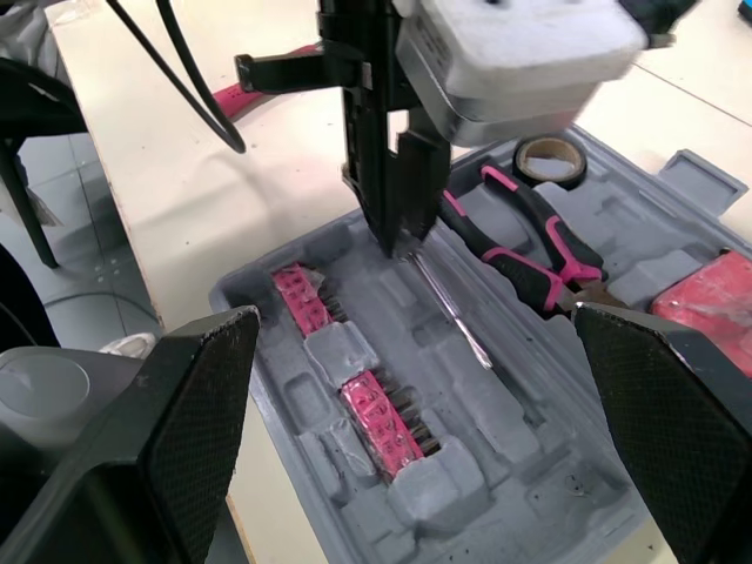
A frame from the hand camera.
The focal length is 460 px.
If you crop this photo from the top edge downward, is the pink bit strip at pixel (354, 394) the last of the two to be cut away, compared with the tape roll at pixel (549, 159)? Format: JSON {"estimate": "yes"}
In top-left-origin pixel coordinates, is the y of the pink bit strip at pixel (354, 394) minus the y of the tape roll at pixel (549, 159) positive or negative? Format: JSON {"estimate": "positive"}
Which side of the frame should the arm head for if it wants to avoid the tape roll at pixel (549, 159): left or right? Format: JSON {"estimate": "left"}
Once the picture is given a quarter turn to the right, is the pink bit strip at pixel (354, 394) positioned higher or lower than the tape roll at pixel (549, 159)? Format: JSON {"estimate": "higher"}
